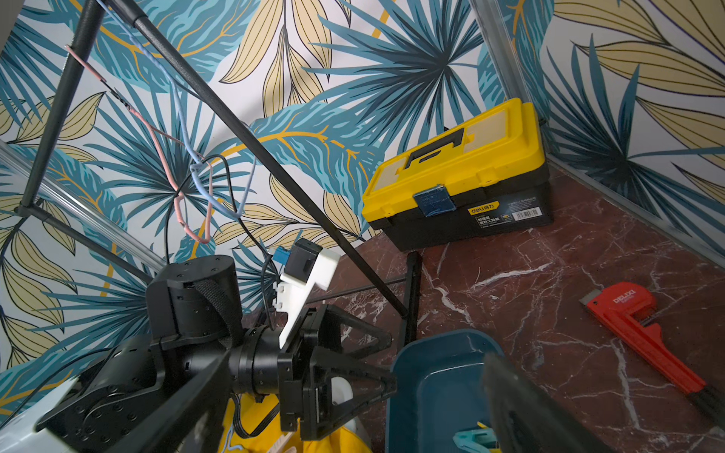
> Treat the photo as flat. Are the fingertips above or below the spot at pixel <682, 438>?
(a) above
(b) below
(a) above
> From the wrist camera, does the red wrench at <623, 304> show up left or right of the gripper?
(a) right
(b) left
(a) right
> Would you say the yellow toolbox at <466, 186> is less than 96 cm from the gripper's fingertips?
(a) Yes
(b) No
(a) Yes
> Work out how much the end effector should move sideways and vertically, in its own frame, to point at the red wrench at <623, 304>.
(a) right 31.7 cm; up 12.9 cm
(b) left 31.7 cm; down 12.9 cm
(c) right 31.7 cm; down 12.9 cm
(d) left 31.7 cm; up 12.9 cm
(c) right 31.7 cm; down 12.9 cm
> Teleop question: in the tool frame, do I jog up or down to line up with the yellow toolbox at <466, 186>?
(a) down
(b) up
(a) down
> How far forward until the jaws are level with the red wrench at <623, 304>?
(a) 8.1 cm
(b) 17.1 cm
(b) 17.1 cm
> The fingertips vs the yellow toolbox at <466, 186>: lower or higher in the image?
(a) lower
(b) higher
(a) lower
